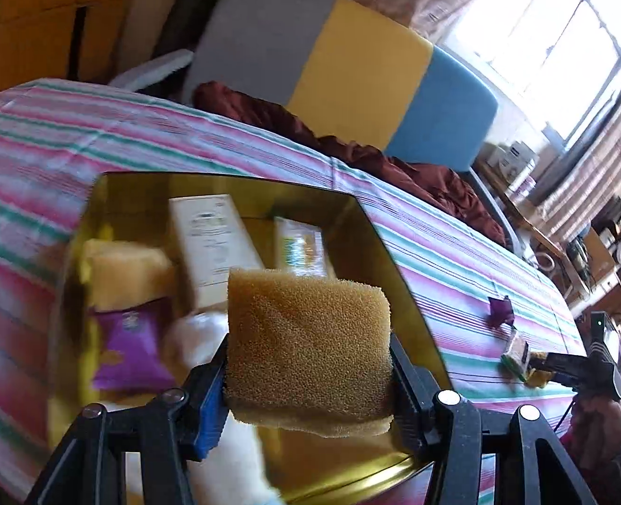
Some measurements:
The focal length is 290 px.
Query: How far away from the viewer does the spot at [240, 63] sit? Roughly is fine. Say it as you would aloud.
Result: seventy-eight centimetres
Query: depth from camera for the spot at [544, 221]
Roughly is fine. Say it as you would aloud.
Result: one hundred thirty-four centimetres
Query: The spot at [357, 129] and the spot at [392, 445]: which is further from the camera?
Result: the spot at [357, 129]
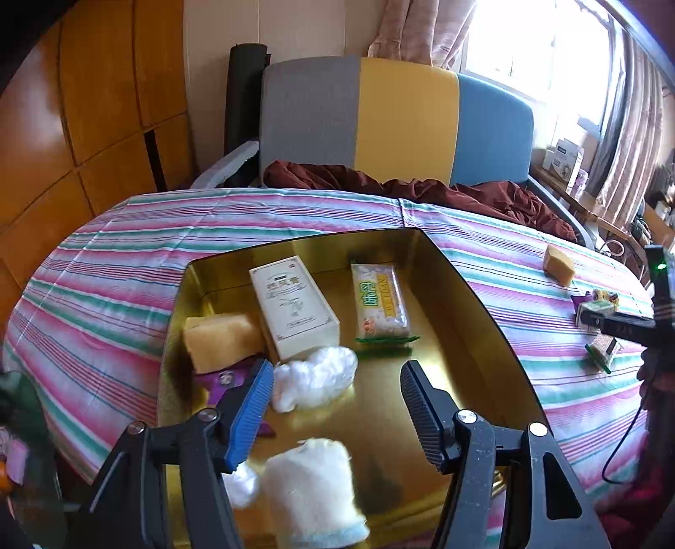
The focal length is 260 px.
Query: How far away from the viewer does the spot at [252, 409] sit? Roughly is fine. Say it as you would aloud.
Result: nine centimetres
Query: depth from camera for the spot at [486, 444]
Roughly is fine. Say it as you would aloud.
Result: six centimetres
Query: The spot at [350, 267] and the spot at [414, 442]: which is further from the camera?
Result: the spot at [350, 267]
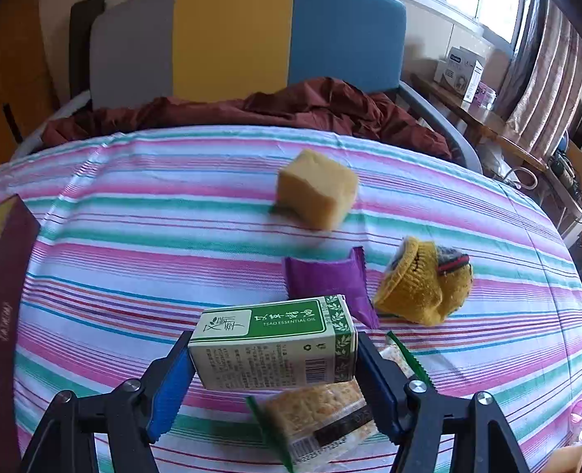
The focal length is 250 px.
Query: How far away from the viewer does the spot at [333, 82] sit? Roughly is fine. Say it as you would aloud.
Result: forty-four centimetres
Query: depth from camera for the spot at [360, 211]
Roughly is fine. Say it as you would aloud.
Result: twenty-four centimetres
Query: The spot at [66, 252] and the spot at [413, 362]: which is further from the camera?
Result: the spot at [66, 252]
